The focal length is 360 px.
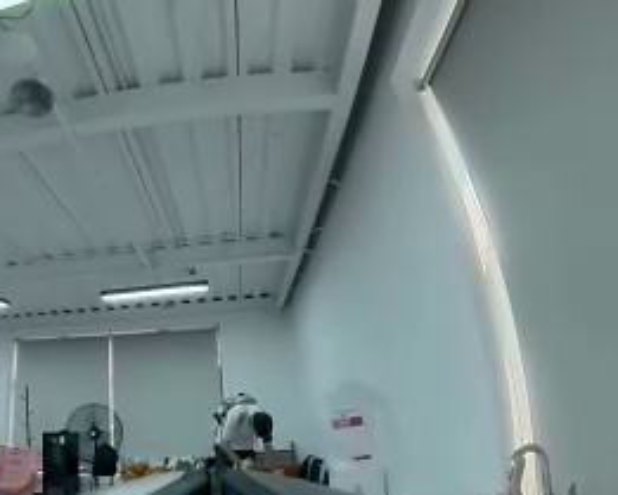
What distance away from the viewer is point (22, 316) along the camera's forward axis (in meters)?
3.781

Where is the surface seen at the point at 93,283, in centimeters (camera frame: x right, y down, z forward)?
(-237.0, 36.2, 346.8)

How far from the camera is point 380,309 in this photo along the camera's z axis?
2171 mm

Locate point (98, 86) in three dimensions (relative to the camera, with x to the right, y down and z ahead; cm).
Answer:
(-111.3, -93.9, 169.4)

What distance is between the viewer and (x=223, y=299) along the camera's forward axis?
4.685m

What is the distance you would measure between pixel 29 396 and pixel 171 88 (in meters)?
4.539

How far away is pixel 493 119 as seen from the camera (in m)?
1.361

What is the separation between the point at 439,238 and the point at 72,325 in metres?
4.494

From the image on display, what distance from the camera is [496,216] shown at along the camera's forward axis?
139.7cm

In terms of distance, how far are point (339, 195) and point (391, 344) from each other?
122.6 centimetres

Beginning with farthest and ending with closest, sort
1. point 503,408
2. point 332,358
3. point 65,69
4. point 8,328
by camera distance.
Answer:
point 8,328 → point 332,358 → point 65,69 → point 503,408

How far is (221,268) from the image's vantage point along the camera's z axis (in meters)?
3.927

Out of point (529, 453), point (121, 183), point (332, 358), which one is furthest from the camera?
point (332, 358)

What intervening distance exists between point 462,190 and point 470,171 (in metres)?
0.095

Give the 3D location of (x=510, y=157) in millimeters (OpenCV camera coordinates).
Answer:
(744, -334, 1302)

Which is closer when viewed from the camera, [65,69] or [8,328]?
[65,69]

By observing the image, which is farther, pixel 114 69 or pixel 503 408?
pixel 114 69

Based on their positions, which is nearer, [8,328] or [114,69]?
[114,69]

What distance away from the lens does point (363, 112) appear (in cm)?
218.1

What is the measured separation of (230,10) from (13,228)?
8.762ft

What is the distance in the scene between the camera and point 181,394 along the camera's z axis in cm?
430.0

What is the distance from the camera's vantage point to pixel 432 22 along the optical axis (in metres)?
1.490

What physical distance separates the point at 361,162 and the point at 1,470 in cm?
523.5
